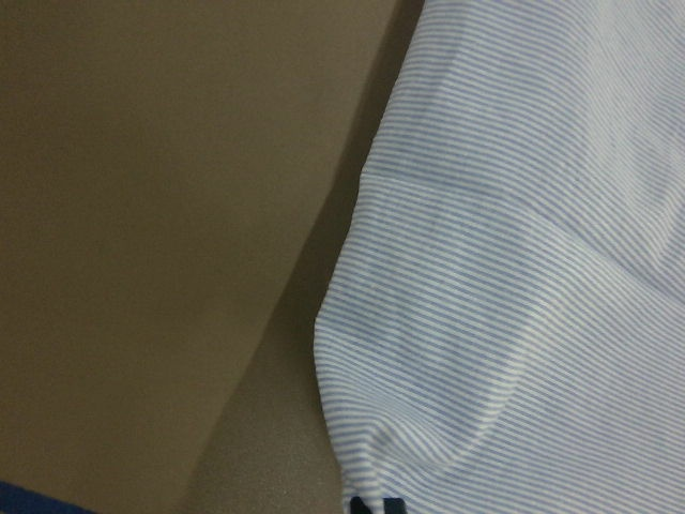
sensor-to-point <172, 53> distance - 183 millimetres.
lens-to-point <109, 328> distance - 177 millimetres.
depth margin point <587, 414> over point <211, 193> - 33 millimetres.
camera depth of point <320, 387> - 184 millimetres.
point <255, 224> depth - 192 millimetres.
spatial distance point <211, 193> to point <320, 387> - 83 millimetres.
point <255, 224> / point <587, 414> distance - 167 millimetres.
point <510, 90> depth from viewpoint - 206 millimetres.
